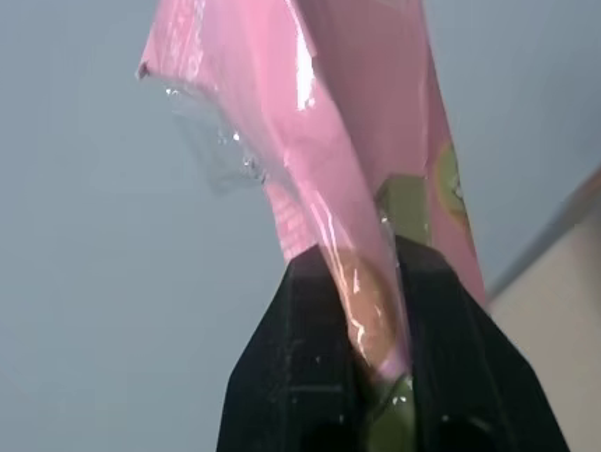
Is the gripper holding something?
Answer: Yes, it is holding a wrapper.
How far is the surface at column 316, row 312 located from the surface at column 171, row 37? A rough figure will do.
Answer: 4 inches
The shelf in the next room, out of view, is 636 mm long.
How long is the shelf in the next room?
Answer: 636 mm
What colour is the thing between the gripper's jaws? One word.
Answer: Pink
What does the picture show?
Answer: A black gripper holds a crumpled, shiny pink wrapper in front of a plain grey-blue surface.
